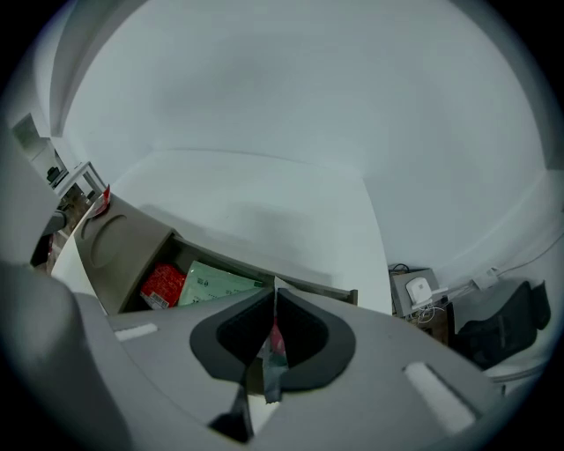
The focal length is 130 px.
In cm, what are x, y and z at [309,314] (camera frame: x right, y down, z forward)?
(1.8, 5.4, 6.8)

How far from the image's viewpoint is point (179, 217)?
8.33 inches

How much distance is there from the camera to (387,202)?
1.194 ft

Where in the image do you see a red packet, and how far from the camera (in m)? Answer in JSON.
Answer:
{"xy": [161, 285], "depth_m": 0.121}

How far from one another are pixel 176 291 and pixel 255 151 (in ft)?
1.230

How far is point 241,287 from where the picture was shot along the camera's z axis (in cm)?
14.5

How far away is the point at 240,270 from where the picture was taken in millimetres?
142

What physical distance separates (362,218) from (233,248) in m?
0.258

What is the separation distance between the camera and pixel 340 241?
0.711 feet

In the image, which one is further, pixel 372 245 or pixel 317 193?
pixel 317 193

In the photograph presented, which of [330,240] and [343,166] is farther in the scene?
[343,166]

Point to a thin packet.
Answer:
(271,351)

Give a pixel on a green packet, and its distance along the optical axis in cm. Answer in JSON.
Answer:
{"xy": [216, 284], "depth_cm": 13.9}

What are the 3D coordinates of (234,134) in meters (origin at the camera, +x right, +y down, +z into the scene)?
(-0.126, -0.253, 0.325)

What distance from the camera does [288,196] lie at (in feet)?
0.882

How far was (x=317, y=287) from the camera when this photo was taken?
0.407 ft

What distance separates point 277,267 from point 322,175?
0.271 m

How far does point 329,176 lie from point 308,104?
0.187 metres

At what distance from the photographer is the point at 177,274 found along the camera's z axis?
5.33 inches

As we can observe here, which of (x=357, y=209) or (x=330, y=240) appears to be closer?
(x=330, y=240)
